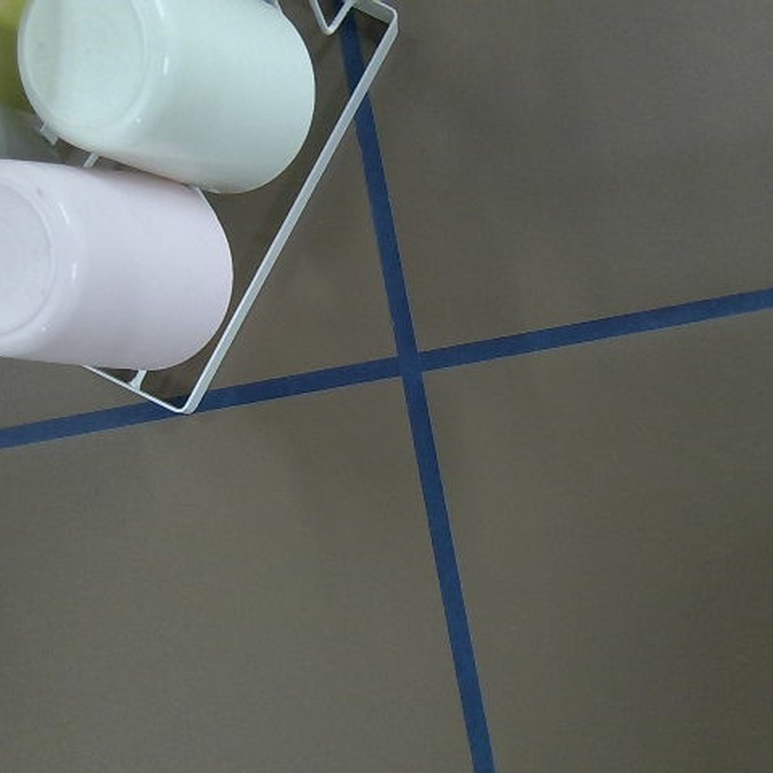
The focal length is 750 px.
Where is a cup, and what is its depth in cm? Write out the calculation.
Pixel: (53, 261)
Edges: (64, 361), (83, 169)
Span in pixels = √((83 - 64)² + (361 - 169)²) = 193 px
True span ≈ 6.1 cm
Distance = focal length × true span / span in pixels = 750 × 6.1 / 193 = 23.7 cm
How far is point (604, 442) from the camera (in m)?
0.36
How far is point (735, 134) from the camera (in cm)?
37.5
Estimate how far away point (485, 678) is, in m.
0.35
